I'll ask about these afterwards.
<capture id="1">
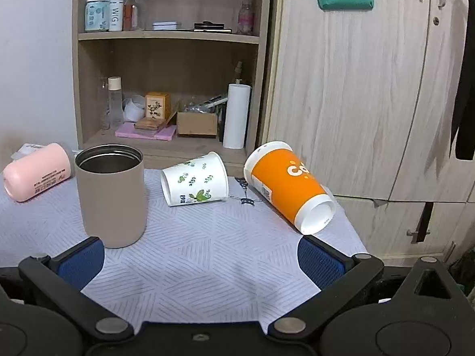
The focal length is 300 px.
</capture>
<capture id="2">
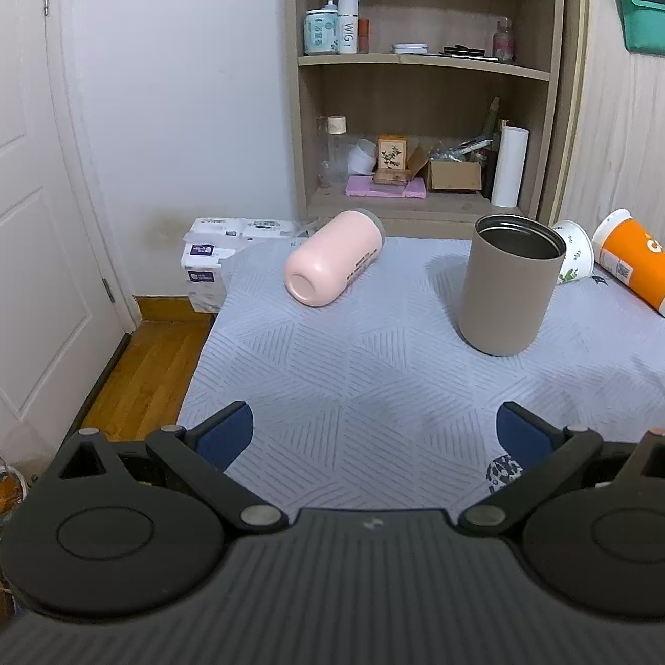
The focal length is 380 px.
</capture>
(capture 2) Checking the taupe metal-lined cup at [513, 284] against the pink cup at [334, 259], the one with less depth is the taupe metal-lined cup.
